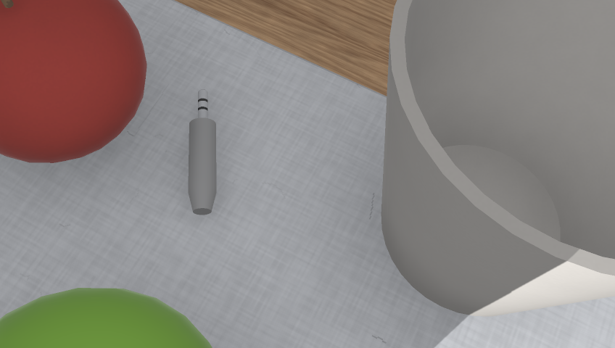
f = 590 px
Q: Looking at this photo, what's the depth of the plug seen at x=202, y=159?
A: 19.9 centimetres
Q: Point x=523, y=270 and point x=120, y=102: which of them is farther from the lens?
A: point x=120, y=102
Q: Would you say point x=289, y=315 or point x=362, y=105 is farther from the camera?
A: point x=362, y=105
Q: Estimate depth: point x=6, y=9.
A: 16.2 centimetres
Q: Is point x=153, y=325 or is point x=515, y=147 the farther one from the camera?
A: point x=515, y=147
